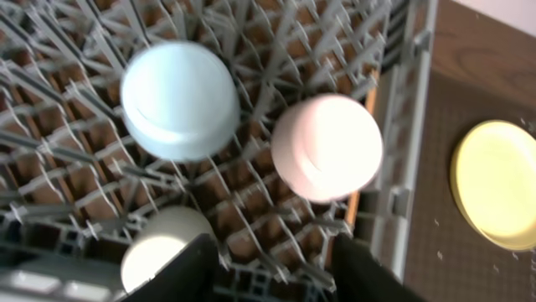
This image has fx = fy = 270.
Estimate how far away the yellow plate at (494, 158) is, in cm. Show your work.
Real size ≈ 18.0 cm
Opposite edges: (493, 121), (493, 242)
Apparent size = 242 - 121 = 121 px
Depth = focal length · real size / apparent size = 270 · 18.0 / 121 = 40.2 cm
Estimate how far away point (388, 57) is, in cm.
37.6
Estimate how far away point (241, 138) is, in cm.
33.6
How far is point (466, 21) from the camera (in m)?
0.46
